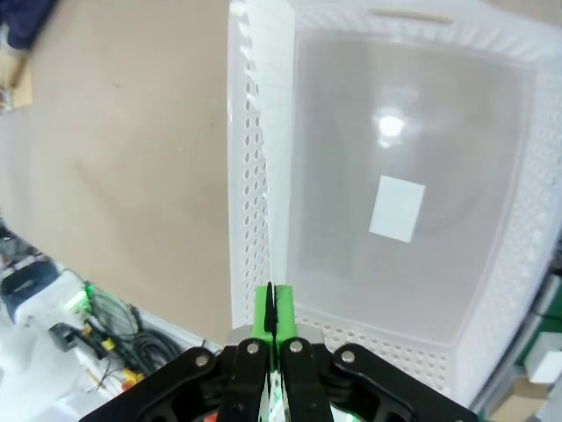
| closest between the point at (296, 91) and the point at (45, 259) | the point at (296, 91) |
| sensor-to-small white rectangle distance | 9.6 in |
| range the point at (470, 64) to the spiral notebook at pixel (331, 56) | not in frame |
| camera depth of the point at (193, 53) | 10.6 in |
